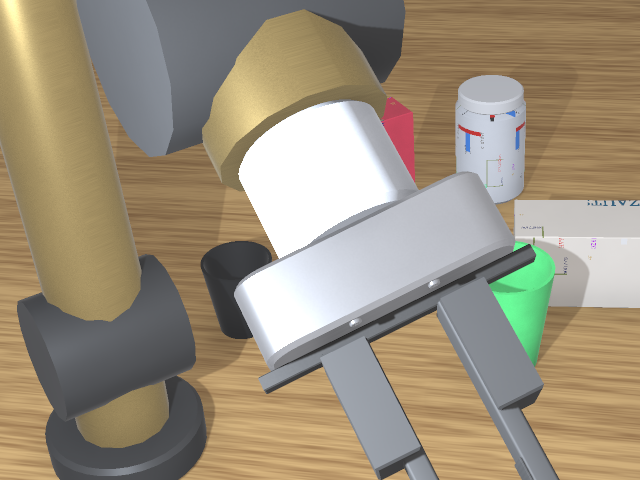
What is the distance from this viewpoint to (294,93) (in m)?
0.459

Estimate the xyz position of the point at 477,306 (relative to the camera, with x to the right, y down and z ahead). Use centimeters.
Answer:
(6.0, 2.5, 44.9)

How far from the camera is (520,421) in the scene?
17.32 inches

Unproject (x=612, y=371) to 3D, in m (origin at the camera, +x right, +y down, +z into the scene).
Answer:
(0.262, 0.118, 1.050)

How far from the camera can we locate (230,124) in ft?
1.533

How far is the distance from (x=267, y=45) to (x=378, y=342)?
2.196 ft

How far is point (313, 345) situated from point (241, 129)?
9.0 cm

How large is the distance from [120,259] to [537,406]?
1.269ft

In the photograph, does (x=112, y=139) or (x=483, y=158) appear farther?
(x=112, y=139)

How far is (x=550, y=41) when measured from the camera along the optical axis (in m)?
1.641

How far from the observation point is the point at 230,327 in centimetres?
111.9

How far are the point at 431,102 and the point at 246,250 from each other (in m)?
0.474

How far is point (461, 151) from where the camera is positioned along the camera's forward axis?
1.274 meters

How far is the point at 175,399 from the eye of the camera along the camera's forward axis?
3.301ft

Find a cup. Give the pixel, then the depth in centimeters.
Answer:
(231, 267), 114.0 centimeters

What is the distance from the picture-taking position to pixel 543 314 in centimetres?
102.0

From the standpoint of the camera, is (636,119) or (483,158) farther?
(636,119)

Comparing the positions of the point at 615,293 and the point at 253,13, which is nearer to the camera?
the point at 253,13
